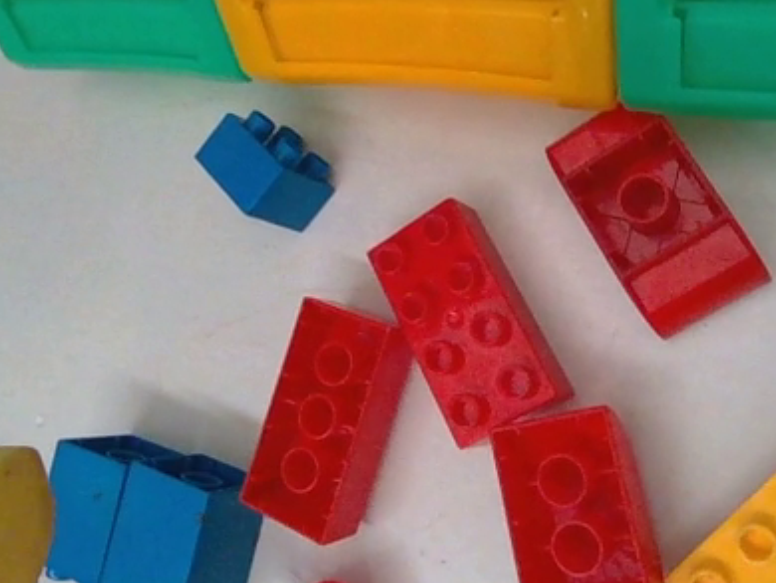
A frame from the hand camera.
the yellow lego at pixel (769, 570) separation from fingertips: 13.0 centimetres
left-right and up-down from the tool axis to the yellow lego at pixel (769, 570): right 7.9 centimetres, down 8.5 centimetres
